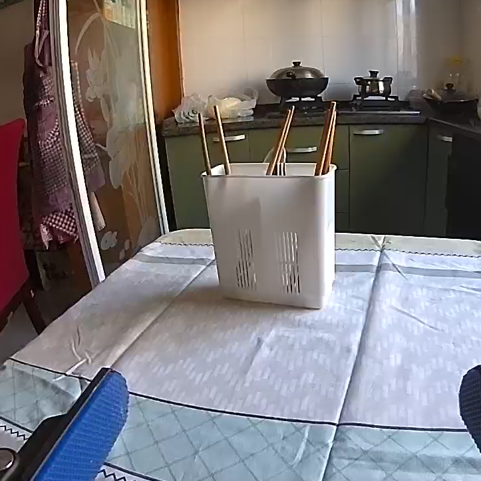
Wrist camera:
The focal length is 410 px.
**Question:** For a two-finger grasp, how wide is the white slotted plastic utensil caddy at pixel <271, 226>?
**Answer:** 14.1 cm, roughly.

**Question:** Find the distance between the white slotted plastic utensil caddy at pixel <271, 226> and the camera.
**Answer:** 44.6 cm from the camera.

